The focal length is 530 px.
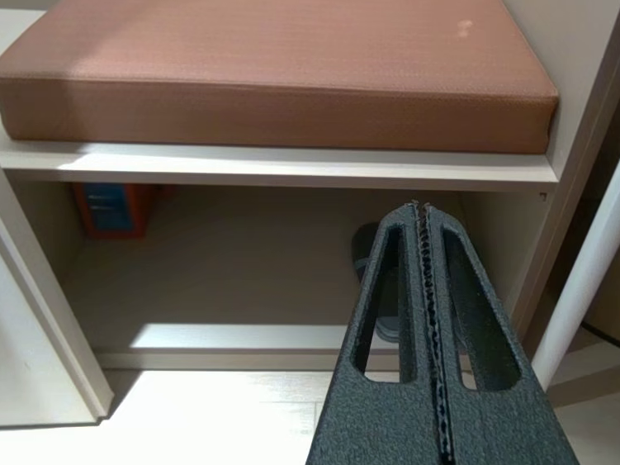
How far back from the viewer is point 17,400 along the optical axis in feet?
2.701

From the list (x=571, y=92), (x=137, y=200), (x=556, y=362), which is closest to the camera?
(x=571, y=92)

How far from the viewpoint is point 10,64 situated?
0.662 metres

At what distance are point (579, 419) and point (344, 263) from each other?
19.50 inches

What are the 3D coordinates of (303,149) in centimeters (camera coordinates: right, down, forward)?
(-0.7, -10.5, 68.8)

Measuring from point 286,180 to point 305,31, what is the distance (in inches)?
8.90

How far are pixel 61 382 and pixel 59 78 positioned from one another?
0.422 m

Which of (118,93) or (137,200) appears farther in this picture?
(137,200)

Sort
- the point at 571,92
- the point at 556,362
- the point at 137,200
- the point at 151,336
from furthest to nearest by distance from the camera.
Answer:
the point at 137,200
the point at 151,336
the point at 556,362
the point at 571,92

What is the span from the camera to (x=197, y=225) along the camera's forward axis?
1.113 metres

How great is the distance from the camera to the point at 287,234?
3.577 ft

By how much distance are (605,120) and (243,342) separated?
2.091 ft

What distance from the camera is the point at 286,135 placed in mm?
678

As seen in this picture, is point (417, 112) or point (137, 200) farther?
point (137, 200)

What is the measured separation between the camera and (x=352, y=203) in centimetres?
115.2

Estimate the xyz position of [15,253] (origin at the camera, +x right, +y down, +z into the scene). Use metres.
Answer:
(-0.334, 0.024, 0.643)

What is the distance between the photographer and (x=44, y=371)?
2.538 ft

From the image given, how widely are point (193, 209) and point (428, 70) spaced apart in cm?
64.8

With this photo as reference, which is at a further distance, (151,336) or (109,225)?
(109,225)

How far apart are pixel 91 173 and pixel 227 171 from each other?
16.3 cm

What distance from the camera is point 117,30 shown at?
73.1cm

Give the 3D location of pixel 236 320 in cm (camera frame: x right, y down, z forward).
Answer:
(-12.6, 15.3, 94.2)

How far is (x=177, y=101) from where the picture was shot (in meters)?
0.658
